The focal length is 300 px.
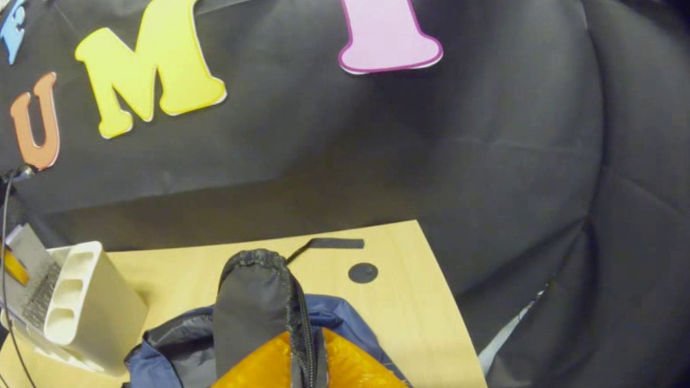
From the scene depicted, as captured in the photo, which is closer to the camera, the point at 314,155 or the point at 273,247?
the point at 314,155

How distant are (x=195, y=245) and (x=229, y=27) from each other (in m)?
0.597

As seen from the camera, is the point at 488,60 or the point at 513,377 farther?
the point at 513,377

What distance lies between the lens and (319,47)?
0.444 metres

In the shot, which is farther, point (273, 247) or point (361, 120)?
point (273, 247)

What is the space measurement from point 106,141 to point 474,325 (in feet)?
3.802

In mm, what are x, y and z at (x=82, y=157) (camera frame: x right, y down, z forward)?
(-678, -143, 547)

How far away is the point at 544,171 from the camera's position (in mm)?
510

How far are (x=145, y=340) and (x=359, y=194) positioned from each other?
0.495 m

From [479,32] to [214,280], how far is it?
0.763 meters

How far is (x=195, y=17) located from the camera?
41.3 centimetres

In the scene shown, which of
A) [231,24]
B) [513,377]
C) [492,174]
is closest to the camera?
[231,24]

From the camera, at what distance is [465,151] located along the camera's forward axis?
52.1 centimetres

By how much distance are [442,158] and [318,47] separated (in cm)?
31.3

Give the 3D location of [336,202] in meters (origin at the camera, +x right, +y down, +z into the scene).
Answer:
(-0.017, 0.017, 0.607)

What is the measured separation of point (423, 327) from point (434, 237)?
0.917ft

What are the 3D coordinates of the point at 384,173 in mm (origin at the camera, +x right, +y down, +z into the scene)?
(77, -46, 564)

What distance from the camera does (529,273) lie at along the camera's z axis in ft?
2.052

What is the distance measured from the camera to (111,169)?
568mm

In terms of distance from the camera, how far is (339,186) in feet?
1.919

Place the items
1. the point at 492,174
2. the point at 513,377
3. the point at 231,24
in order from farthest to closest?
the point at 513,377 > the point at 492,174 > the point at 231,24

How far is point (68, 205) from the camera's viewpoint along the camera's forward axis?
0.614 meters

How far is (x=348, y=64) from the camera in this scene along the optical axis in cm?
45.5
